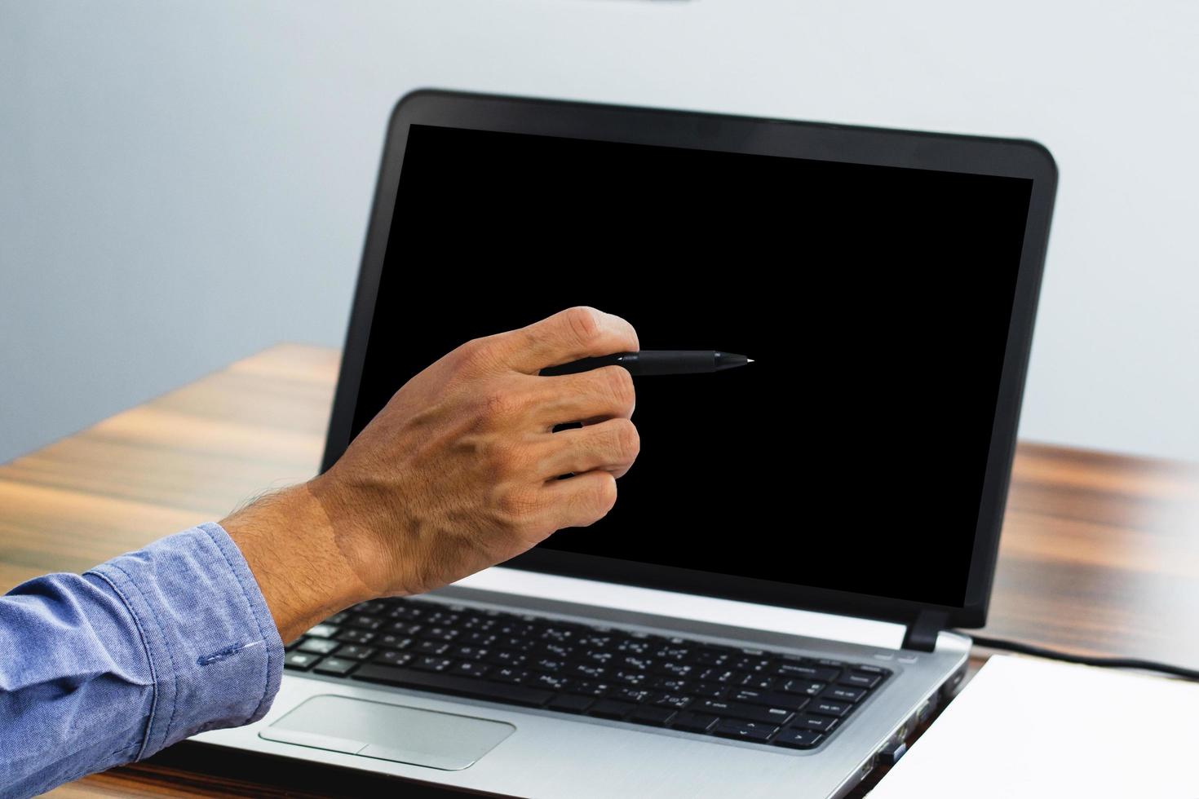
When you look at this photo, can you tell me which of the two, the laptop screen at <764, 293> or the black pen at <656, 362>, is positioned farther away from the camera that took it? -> The laptop screen.
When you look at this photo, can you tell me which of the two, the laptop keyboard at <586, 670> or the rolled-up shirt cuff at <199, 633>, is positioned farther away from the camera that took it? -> The laptop keyboard.
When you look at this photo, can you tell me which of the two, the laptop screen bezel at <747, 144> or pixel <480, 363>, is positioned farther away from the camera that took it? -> The laptop screen bezel at <747, 144>.
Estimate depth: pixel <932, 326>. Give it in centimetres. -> Roughly 108.0 centimetres.
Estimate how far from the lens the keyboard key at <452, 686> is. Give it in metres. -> Roughly 1.006 metres.
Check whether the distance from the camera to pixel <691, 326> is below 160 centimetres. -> Yep.
